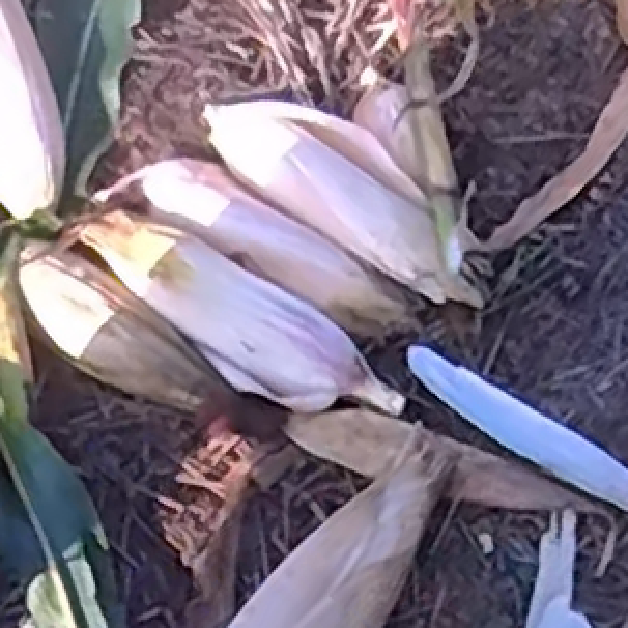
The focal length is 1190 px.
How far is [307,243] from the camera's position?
86.1 cm

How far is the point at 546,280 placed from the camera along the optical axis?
0.880 meters

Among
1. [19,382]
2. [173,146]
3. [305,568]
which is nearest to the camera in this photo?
[305,568]

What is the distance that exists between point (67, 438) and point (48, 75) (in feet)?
0.960

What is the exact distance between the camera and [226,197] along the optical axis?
875 millimetres

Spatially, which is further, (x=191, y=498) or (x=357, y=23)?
(x=357, y=23)

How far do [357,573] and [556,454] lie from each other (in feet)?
0.565

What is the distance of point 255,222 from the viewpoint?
0.866 m

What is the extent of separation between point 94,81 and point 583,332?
1.413 ft

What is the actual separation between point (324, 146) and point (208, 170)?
89mm

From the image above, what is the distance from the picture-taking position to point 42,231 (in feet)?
2.882

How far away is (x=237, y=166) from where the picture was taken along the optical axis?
3.049ft

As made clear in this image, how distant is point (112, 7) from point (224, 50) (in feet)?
0.320

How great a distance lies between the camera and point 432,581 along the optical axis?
2.598 feet

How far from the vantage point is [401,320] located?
86.4 centimetres

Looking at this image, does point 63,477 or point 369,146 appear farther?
point 369,146

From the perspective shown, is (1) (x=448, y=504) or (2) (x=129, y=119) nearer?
(1) (x=448, y=504)

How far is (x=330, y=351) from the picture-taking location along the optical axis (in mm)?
835

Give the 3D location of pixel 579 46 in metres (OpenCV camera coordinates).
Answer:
(0.220, -0.222, 0.996)

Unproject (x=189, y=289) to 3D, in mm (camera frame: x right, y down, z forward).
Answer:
(-88, -17, 838)

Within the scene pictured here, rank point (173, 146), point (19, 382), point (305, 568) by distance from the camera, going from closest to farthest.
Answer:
point (305, 568)
point (19, 382)
point (173, 146)

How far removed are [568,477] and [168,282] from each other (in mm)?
309

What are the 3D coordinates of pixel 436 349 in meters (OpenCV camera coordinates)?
(0.090, 0.026, 0.870)
